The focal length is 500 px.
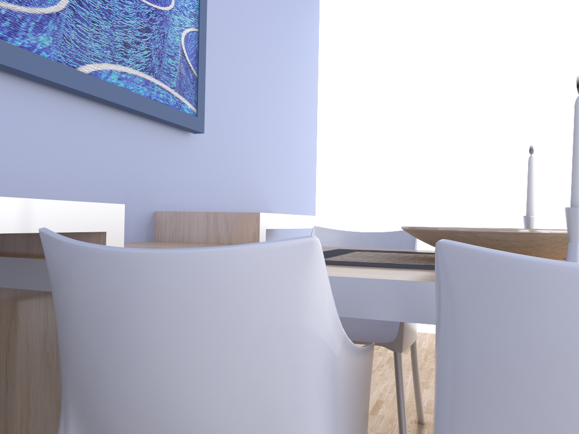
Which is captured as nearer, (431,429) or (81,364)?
(81,364)

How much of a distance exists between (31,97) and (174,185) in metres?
0.77

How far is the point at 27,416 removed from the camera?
115 centimetres

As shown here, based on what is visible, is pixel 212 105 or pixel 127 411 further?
pixel 212 105

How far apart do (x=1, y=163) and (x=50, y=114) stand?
230mm

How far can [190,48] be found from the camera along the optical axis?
2.11 meters

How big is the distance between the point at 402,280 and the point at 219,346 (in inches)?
13.1

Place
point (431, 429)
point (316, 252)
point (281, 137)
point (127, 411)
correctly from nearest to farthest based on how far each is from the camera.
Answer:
point (316, 252) < point (127, 411) < point (431, 429) < point (281, 137)

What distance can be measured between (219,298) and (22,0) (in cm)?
117

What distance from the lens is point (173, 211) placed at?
2.14 m

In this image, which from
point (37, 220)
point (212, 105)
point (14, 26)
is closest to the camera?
point (37, 220)

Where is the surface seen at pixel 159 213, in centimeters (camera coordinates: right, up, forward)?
(-52, 1, 200)

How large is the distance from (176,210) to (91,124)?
591 mm

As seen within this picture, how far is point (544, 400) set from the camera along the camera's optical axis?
50cm

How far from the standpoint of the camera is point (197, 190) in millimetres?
2315

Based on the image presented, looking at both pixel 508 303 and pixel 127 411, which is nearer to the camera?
pixel 508 303

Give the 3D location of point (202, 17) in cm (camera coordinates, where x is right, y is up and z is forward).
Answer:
(-38, 87, 219)

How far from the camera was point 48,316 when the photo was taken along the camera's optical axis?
1.13 m

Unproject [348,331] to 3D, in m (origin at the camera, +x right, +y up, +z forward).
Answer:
(0.22, -0.43, 1.87)

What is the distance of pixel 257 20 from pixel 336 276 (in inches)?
96.1

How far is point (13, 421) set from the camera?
116cm

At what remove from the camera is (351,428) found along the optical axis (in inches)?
29.4

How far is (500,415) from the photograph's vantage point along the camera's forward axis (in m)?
0.53
